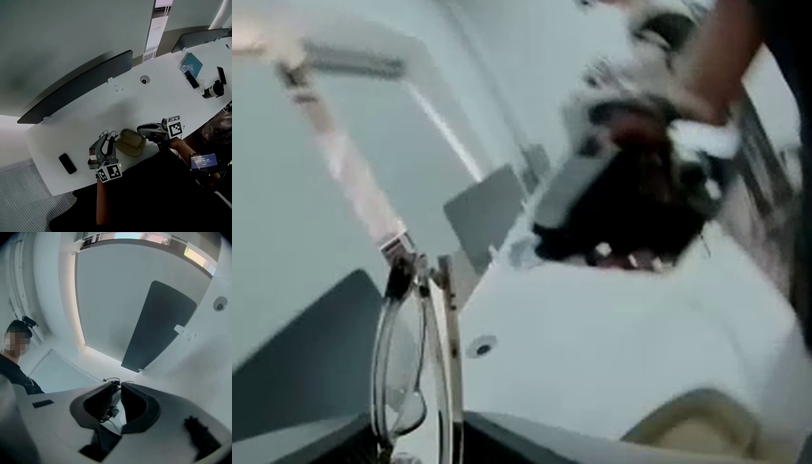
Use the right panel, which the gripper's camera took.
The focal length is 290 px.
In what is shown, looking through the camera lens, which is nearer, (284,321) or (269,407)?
(269,407)

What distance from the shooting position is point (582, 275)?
0.65 m

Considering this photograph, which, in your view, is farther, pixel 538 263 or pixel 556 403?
pixel 538 263

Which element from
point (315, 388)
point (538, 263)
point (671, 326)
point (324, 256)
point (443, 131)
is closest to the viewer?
point (315, 388)

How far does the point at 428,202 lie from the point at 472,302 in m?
0.53

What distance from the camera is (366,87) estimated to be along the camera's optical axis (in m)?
1.04

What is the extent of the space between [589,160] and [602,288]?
1.382 feet

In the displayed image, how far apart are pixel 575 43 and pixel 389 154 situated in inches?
85.59

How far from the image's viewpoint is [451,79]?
153.5 cm

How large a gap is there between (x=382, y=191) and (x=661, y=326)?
85.2cm

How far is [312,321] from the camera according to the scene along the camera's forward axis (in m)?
0.32

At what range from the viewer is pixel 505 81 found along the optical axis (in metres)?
2.60

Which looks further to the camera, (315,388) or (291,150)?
(291,150)

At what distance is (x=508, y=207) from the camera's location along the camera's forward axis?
4.083ft

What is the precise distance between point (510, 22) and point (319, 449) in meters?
3.06

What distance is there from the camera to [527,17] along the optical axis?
2.39m

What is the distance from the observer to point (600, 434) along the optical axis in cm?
28.3

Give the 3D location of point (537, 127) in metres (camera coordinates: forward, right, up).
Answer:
(2.710, 0.164, 0.951)

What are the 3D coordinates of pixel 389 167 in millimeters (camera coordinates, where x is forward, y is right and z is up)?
(967, -460, 246)

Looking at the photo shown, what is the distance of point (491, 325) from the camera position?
597 millimetres

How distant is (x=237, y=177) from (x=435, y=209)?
76.5cm

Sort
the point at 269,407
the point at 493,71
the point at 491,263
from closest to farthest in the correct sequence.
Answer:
the point at 269,407, the point at 491,263, the point at 493,71

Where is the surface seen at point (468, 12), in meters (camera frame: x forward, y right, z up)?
(2.416, -0.355, 2.048)
